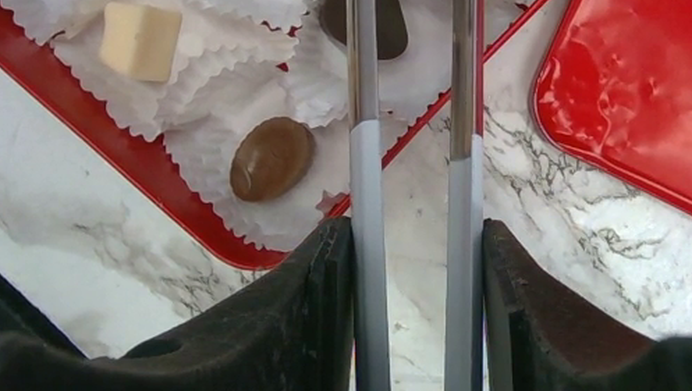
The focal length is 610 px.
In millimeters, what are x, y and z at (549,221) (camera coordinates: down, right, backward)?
(11, 85, -245)

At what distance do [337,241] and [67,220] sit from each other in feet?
0.597

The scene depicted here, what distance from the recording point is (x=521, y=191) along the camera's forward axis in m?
0.244

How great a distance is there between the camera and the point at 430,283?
0.257m

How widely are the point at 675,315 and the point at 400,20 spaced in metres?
0.172

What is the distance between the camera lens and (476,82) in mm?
142

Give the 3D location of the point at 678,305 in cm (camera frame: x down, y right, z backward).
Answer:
(4.8, 14.4, -24.6)

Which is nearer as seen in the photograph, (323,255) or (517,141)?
(323,255)

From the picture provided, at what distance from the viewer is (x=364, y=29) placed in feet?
0.458

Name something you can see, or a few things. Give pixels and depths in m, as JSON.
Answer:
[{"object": "cream block", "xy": [141, 41], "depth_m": 0.223}, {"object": "box", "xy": [54, 84], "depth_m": 0.220}]

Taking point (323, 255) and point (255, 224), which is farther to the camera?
point (255, 224)

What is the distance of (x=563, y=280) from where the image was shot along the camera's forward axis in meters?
0.250

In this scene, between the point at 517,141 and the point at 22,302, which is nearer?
the point at 517,141

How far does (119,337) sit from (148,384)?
0.248 metres

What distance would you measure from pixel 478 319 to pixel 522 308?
42 mm

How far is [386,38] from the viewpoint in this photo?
0.724 ft

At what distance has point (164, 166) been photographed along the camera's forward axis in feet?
0.750

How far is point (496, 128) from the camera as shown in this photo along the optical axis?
24.0 centimetres
